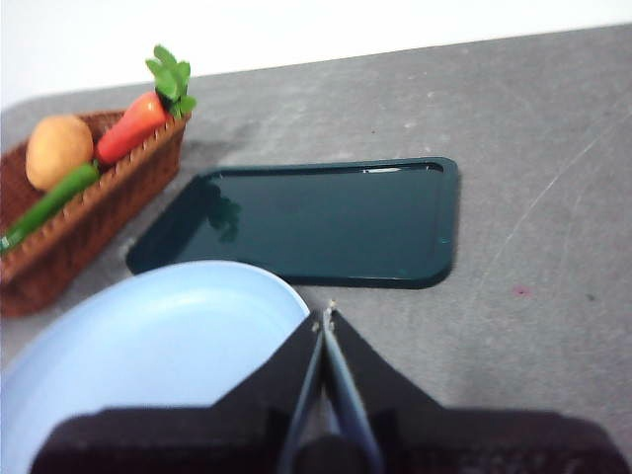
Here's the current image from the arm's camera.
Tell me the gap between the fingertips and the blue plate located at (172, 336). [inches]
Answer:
Around 8.1 in.
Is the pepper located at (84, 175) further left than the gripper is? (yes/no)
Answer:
Yes.
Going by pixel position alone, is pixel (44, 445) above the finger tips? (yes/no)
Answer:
No.
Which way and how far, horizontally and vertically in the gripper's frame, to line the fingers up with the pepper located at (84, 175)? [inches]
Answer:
Left by 9.3 in; down by 1.3 in.
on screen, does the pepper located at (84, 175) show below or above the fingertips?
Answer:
Above.
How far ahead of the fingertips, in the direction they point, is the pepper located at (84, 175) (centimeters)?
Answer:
Around 32.0 cm.
